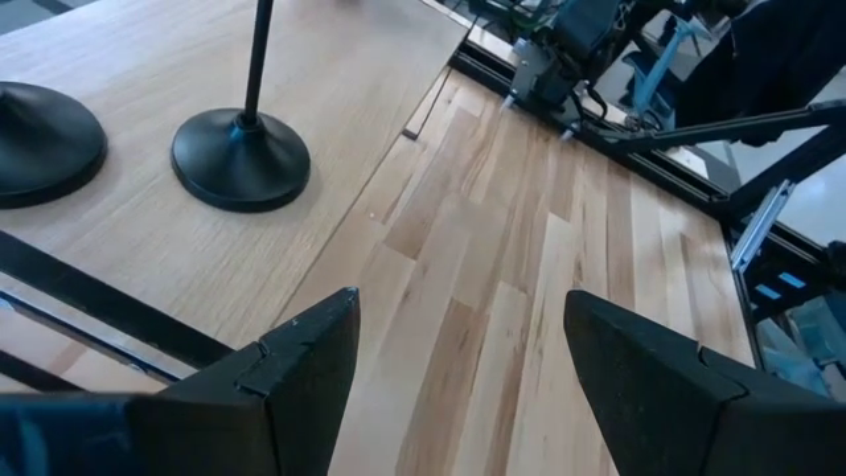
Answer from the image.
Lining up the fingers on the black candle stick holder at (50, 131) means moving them 171 millimeters left and 38 millimeters up.
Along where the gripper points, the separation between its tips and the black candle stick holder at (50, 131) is 90 millimeters.
